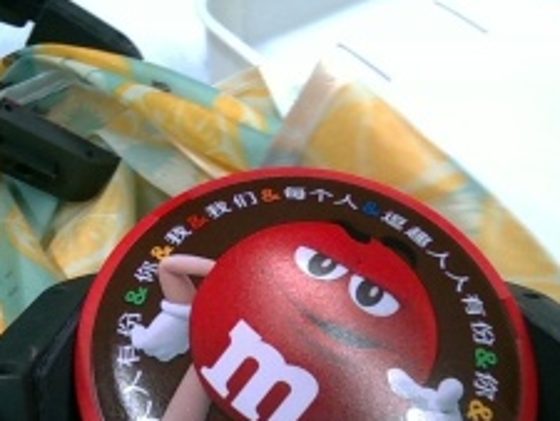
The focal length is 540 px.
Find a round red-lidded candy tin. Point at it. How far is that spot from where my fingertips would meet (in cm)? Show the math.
Where the fingertips would meet: pixel (283, 322), depth ≈ 11.2 cm
Round red-lidded candy tin: pixel (304, 367), depth ≈ 7.4 cm
Ahead = object depth - fingertip depth = 7.4 - 11.2 = -3.8 cm
Right of the fingertips ≈ 0.0 cm
Down from the fingertips ≈ 0.4 cm
Straight-line distance = sqrt(ahead^2 + right^2 + down^2) = sqrt((-3.8)^2 + 0.0^2 + 0.4^2) = 3.8 cm
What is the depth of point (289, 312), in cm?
7.8
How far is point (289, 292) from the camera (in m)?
0.08
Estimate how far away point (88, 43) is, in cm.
19.7
